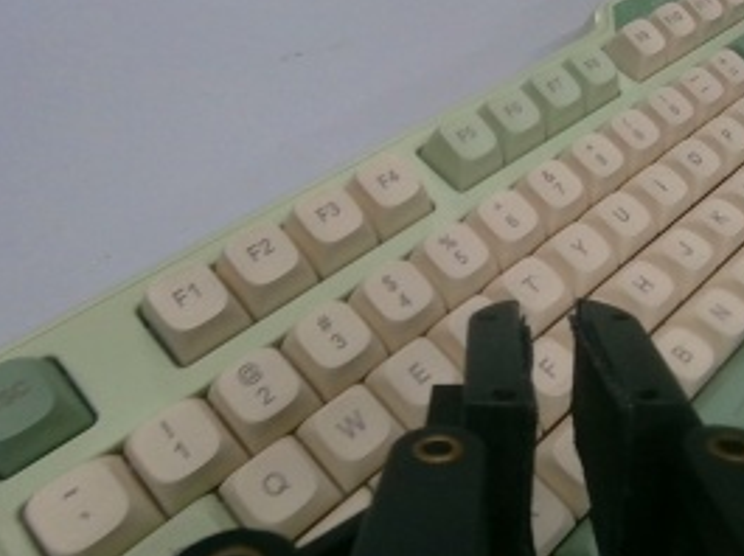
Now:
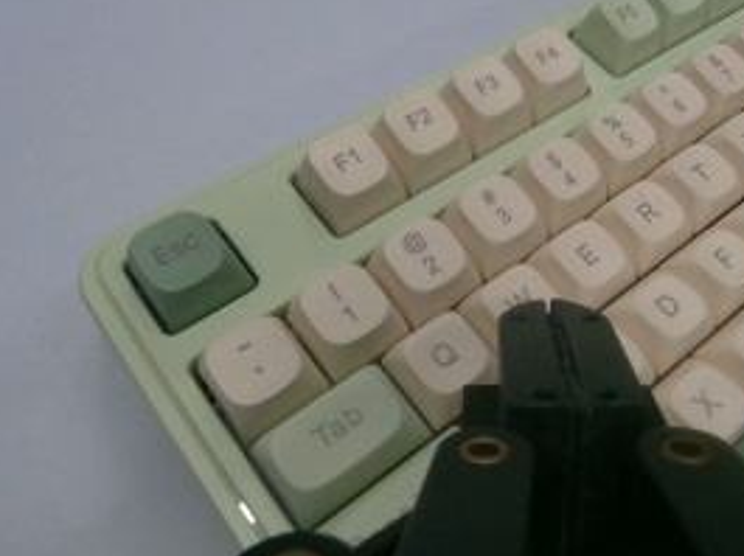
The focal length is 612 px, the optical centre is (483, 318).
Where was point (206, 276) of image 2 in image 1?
[36, 421]
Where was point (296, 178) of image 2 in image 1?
[141, 309]
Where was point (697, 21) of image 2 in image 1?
[538, 135]
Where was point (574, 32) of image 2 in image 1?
[422, 149]
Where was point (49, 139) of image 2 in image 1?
out of view
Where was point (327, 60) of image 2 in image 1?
[198, 170]
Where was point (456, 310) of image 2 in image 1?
[293, 434]
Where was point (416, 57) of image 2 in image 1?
[287, 164]
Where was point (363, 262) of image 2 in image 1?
[203, 394]
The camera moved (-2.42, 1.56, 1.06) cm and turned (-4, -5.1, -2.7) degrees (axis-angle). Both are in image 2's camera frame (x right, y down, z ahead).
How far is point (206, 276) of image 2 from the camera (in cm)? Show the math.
In image 1: (36, 421)
Lens distortion: small
With the camera's turn undone = (36, 421) rotated by (4, 5.1, 2.7) degrees = (115, 354)
Shift in x = 115 − 206 = -91 px
Pixels from centre = 115 − 483 = -368 px
Depth = (focal length × move right − pixels from centre × move ahead) / shift = (612 × (-2.42) − (-368) × 1.06) / (-91) = (-1481.04 − (-390.08)) / (-91) = -1090.96 / (-91) = 12.0 cm
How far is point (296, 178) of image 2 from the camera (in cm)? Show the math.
In image 1: (141, 309)
Lens distortion: small
With the camera's turn undone = (141, 309) rotated by (4, 5.1, 2.7) degrees = (210, 253)
Shift in x = 210 − 296 = -86 px
Pixels from centre = 210 − 483 = -273 px
Depth = (focal length × move right − pixels from centre × move ahead) / shift = (612 × (-2.42) − (-273) × 1.06) / (-86) = (-1481.04 − (-289.38)) / (-86) = -1191.66 / (-86) = 13.9 cm
